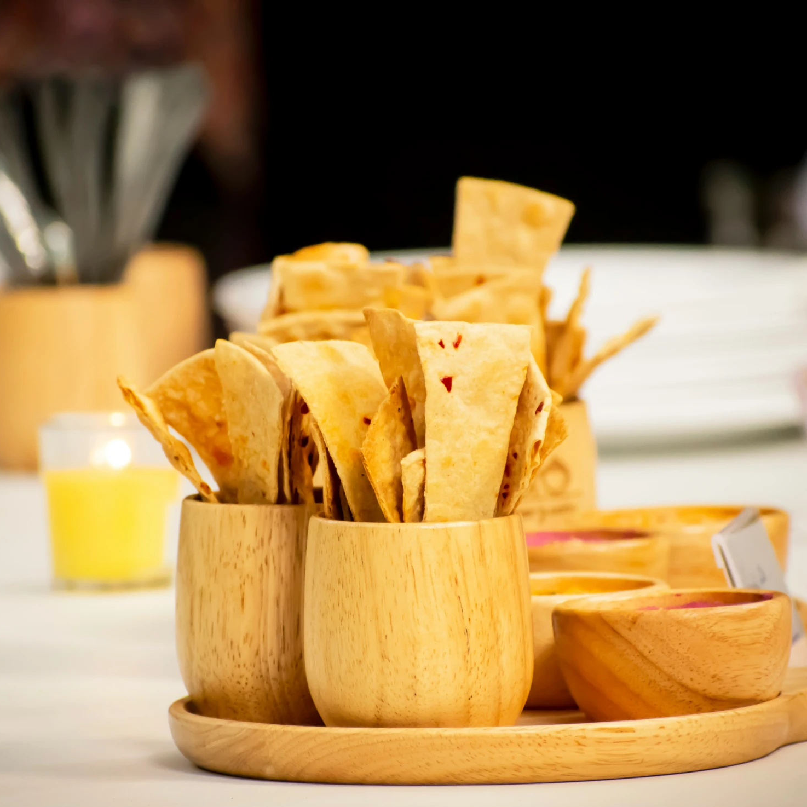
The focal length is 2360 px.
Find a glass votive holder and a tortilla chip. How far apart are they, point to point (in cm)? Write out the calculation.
Glass votive holder: pixel (107, 501), depth ≈ 105.5 cm
Tortilla chip: pixel (470, 411), depth ≈ 72.0 cm
Gap across the image ≈ 15.2 cm
Depth gap = 105.5 - 72.0 = 33.5 cm
Distance = √(gap across the image² + depth gap²) = √(15.2² + 33.5²) = 36.8 cm
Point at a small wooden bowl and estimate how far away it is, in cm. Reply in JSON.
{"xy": [673, 651], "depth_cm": 72.8}
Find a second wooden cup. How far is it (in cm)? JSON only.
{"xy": [243, 611], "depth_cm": 74.2}
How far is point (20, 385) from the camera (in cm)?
141.9
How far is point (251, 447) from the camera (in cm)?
75.4
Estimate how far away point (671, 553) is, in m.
0.849
